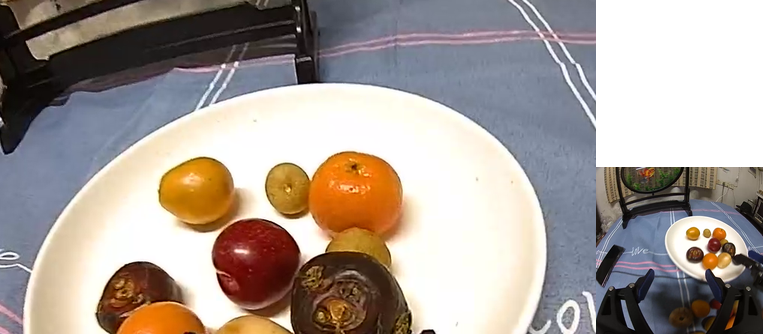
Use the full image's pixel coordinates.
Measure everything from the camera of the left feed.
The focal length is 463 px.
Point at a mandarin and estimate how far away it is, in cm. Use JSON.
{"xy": [356, 193], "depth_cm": 20.8}
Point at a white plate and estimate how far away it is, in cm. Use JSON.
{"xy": [468, 155], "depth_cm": 23.5}
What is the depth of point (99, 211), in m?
0.262
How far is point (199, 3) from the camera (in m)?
1.027
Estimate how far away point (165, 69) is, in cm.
46.5
